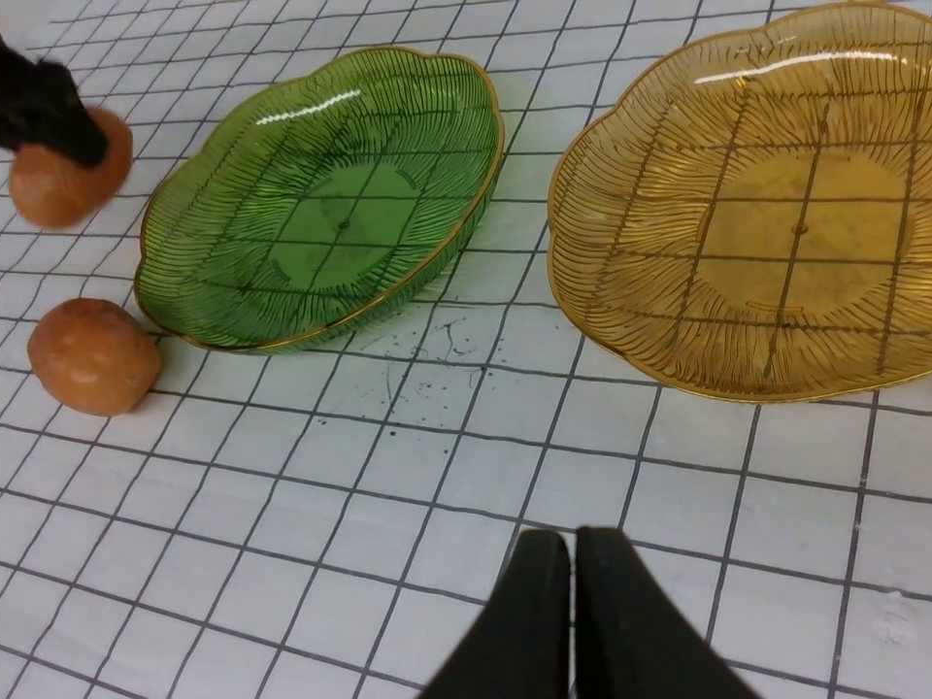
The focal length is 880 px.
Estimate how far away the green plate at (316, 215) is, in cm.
53.9
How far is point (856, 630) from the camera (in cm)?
32.9
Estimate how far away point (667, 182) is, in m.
0.491
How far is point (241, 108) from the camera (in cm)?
60.4
